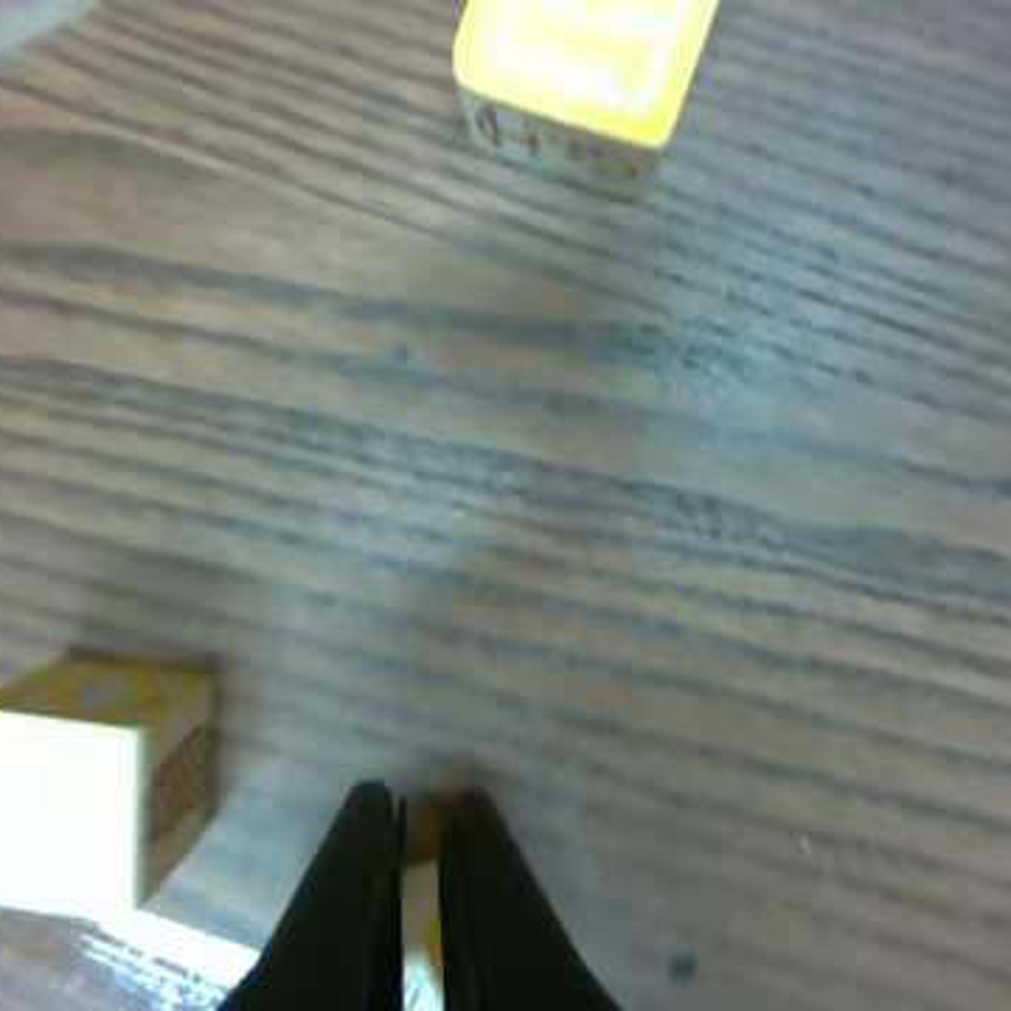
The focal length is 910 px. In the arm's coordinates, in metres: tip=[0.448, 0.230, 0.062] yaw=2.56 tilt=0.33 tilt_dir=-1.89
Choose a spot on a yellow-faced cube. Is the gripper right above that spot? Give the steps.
Yellow-faced cube: pixel (80, 742)
Going straight down, the gripper lands at: (478, 663)
Gap right in the image ≈ -0.058 m
Gap up in the image ≈ -0.006 m
Image right, in the arm's axes = (cos(yaw), sin(yaw)) = (cos(2.56), sin(2.56)) = (-0.836, 0.549)
Image up, in the arm's axes = (-sin(yaw), cos(yaw)) = (-0.549, -0.836)
Move = gap right · image right + gap up · image up = -0.058 · (-0.836, 0.549) + (-0.006) · (-0.549, -0.836) = (0.052, -0.027) m
Goal = tip + move = (0.448, 0.230) + (0.052, -0.027) = (0.500, 0.203) m
Distance to move = √(0.052² + (-0.027)²) = 0.059 m
Lined up (within 0.02 m)? 0.059 ≥ 0.02, so no
